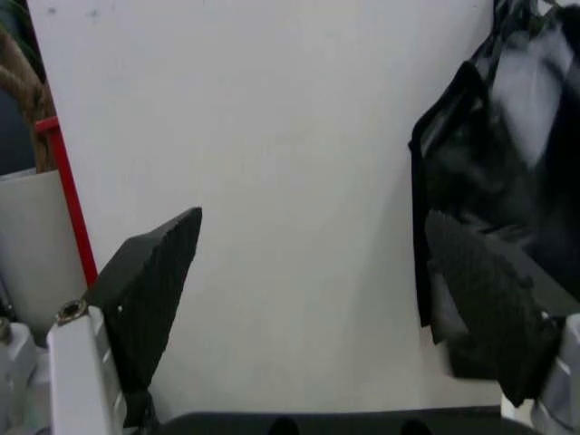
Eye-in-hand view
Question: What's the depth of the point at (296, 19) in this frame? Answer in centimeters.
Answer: Approximately 45.7 centimeters.

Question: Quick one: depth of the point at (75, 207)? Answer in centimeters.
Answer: It's roughly 67.2 centimeters from the lens.

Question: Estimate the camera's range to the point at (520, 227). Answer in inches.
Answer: The depth is 17.4 inches.

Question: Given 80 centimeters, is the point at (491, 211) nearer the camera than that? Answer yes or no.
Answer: Yes.

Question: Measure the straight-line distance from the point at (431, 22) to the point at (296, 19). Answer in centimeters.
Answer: Around 20.4 centimeters, point to point.

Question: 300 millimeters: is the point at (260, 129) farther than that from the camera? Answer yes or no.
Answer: Yes.

